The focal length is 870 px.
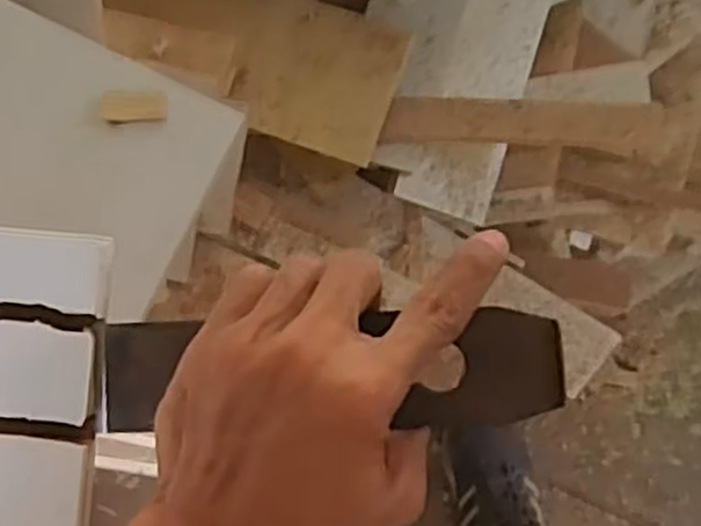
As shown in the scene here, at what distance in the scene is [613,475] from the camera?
1.26 meters

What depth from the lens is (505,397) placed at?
0.34 m

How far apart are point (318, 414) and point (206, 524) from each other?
5.7cm

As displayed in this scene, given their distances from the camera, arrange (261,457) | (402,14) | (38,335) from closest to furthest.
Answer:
(261,457) → (38,335) → (402,14)

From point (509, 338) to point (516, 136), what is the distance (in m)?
0.54

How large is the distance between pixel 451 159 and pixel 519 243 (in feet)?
0.88

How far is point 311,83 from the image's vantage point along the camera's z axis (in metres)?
0.85

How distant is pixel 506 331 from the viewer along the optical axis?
34.1 cm

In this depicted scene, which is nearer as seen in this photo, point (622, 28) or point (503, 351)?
point (503, 351)

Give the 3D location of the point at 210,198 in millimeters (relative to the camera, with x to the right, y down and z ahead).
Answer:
(-133, -60, 805)

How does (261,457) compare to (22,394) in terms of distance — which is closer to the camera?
(261,457)

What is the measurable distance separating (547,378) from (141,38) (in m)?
0.62

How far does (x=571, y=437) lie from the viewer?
1261mm

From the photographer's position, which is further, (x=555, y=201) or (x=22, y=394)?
(x=555, y=201)

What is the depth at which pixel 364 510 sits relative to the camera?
0.31m

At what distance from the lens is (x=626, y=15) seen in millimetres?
1050

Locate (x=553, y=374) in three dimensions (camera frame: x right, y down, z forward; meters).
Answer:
(0.071, 0.041, 0.339)

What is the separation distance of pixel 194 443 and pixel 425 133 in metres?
0.60

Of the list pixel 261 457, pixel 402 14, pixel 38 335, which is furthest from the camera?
pixel 402 14

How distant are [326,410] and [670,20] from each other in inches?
35.44

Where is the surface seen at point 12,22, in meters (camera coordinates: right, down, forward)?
(-0.260, -0.186, 0.631)

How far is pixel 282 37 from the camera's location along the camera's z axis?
845 mm

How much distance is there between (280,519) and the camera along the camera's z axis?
301 mm
